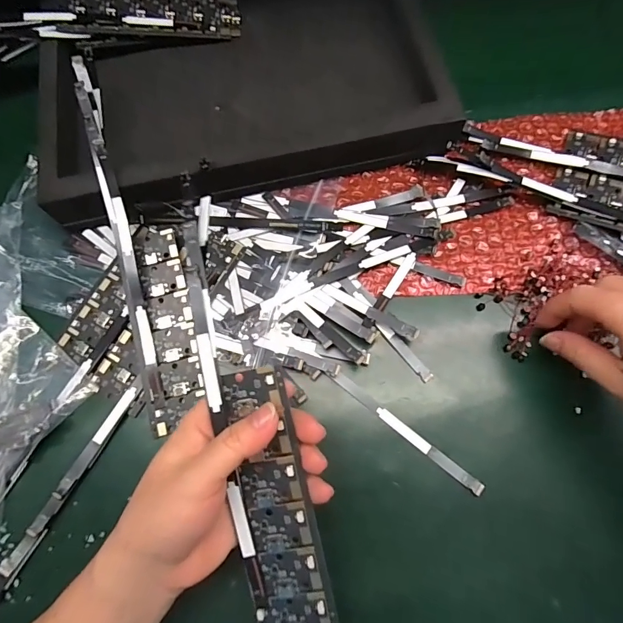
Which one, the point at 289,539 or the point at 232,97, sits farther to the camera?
the point at 232,97

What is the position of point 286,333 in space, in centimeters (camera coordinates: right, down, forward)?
(-1.6, 1.4, 26.0)

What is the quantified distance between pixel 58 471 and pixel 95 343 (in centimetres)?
8.2

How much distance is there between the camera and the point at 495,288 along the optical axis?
270 millimetres

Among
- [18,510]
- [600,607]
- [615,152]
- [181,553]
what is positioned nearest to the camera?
[181,553]

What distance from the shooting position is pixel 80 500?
0.246 m

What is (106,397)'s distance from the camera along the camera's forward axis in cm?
25.8

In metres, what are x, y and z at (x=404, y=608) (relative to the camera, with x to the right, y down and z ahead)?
(0.051, 0.164, 0.225)

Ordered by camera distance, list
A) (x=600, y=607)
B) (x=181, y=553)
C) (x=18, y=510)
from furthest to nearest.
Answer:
(x=18, y=510) → (x=600, y=607) → (x=181, y=553)

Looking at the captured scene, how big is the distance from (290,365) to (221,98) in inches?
8.63

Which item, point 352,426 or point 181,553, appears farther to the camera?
point 352,426

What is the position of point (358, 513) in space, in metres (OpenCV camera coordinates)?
(0.028, 0.119, 0.238)

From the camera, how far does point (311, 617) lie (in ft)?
0.646

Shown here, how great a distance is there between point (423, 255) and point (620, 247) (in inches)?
5.11

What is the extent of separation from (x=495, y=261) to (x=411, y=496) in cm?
16.3

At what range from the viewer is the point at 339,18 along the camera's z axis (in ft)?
1.114

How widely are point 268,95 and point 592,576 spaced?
0.378 meters

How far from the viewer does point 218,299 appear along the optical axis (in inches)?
10.70

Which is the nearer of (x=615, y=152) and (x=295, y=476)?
(x=295, y=476)

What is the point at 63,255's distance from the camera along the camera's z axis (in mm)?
289

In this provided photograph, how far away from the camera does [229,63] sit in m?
0.329

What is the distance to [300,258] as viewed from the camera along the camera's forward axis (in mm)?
271

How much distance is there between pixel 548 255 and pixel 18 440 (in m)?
0.357
